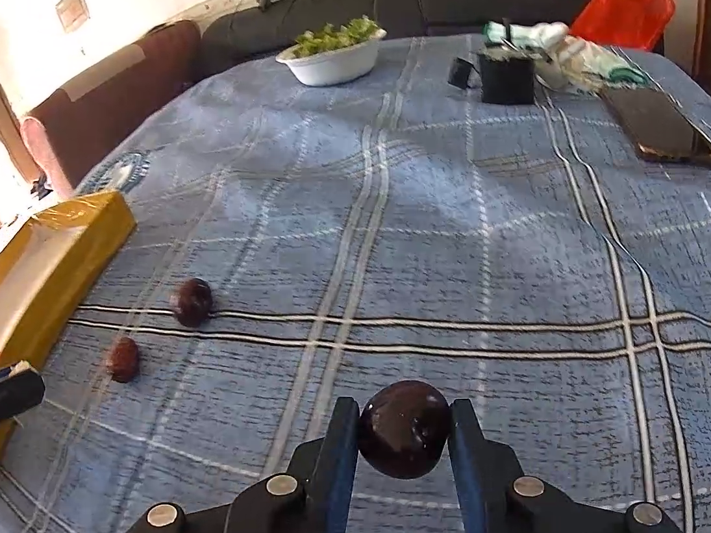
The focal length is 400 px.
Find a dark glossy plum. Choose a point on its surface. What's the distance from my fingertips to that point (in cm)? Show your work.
Where the fingertips would meet: pixel (402, 415), depth ~ 12.9 cm
Dark glossy plum: pixel (404, 430), depth ~ 10.5 cm
Forward = object depth - fingertip depth = 10.5 - 12.9 = -2.4 cm
Right of the fingertips ~ 0.0 cm
Down from the fingertips ~ -0.3 cm
Straight-line distance = sqrt(forward**2 + right**2 + down**2) = sqrt((-2.4)**2 + 0.0**2 + (-0.3)**2) = 2.4 cm
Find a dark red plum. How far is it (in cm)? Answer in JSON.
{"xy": [193, 301], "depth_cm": 21.1}
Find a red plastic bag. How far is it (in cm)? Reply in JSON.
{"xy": [623, 4], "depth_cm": 70.0}
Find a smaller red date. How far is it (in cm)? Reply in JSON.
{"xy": [123, 359], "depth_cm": 19.5}
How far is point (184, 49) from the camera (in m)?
1.381
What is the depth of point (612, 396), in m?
0.151
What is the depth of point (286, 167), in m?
0.328
